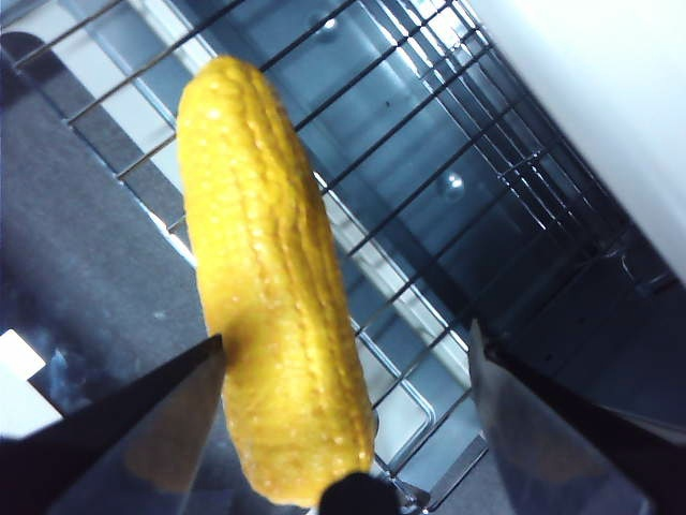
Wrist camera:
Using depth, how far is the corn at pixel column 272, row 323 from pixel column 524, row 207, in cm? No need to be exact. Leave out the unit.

21

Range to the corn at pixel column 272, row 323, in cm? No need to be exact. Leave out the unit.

12

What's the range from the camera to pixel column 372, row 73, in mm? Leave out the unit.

267

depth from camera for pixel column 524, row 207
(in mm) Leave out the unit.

284

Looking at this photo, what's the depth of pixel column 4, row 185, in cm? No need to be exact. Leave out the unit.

21

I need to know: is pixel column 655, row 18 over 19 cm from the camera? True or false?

false

